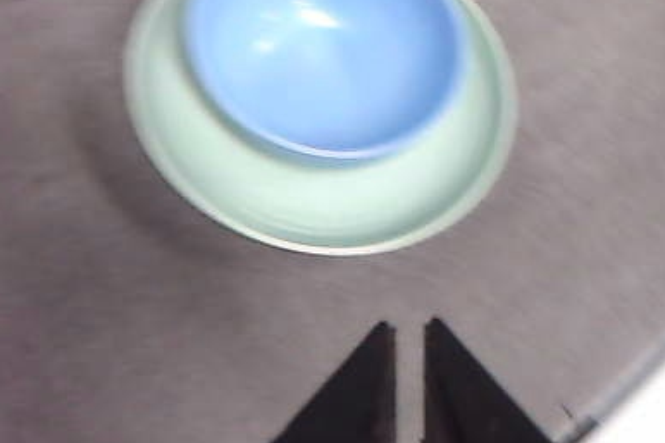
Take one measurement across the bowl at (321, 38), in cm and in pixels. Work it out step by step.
Physical size ≈ 14.5 cm
Edge pixels: (185, 6), (461, 75)
Apparent size = √((461 - 185)² + (75 - 6)²) = 284 px
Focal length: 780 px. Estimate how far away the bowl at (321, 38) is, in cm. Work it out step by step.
Distance = focal length · physical size / apparent size = 780 · 14.5 / 284 = 39.8 cm
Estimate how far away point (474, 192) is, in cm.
41.5
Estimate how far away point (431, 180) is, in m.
0.416
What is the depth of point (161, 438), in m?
0.342
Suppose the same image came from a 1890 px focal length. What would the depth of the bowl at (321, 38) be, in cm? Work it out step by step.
Distance = focal length · physical size / apparent size = 1890 · 14.5 / 284 = 96.5 cm
